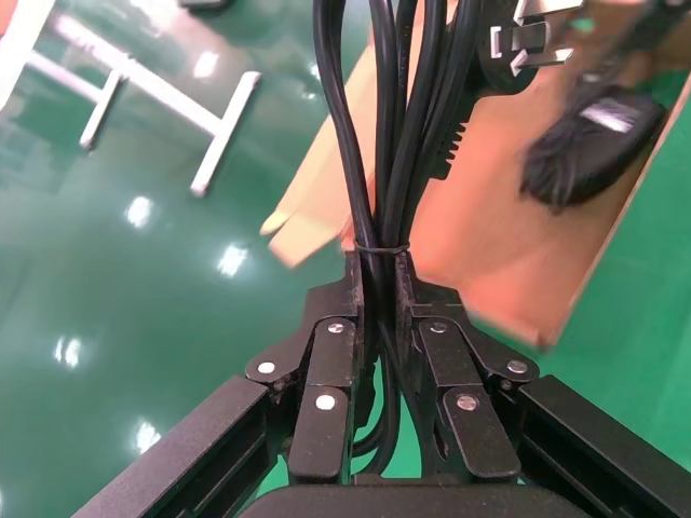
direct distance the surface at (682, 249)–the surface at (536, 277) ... 9.5 cm.
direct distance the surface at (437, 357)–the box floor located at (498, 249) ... 28.4 cm.
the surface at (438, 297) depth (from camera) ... 14.0 cm.
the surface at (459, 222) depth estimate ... 39.5 cm.
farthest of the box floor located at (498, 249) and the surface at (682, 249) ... The box floor located at (498, 249).
